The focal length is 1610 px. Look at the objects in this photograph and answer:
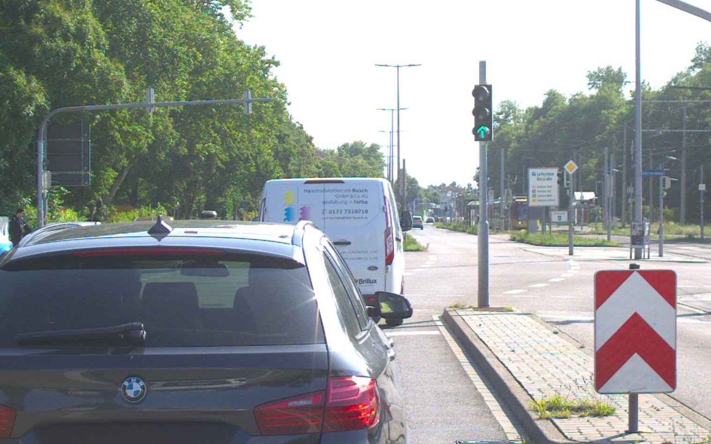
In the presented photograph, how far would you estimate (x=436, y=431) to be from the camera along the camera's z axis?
11.2m

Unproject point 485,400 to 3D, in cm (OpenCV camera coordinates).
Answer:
(104, 142, 1288)

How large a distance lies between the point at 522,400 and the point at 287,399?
7.11m

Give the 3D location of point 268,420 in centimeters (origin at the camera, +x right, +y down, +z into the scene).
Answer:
(-28, 65, 527)

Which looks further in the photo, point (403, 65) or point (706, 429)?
point (403, 65)

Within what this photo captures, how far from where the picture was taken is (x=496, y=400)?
12.9m

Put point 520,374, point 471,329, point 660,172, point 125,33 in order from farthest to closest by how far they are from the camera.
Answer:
point 125,33 → point 660,172 → point 471,329 → point 520,374

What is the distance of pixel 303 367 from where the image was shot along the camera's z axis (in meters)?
5.31

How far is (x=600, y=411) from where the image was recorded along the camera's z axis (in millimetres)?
11112

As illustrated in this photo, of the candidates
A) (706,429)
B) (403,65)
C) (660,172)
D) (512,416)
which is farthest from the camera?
(403,65)

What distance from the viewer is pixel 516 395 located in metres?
12.9

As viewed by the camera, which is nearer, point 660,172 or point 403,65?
point 660,172

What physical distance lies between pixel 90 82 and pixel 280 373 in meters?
55.1

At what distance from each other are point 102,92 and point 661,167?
20.2 m

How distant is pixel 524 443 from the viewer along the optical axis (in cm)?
1051

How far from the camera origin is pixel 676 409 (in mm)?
11644

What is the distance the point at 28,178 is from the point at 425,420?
5193cm

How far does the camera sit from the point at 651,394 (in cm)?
988

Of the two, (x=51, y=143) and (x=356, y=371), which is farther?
(x=51, y=143)

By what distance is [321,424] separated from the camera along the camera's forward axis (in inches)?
207

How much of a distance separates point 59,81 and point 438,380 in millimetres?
48973

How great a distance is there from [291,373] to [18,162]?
57.8m

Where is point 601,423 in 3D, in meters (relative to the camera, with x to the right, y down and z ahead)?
(1.53, 1.25, 10.05)
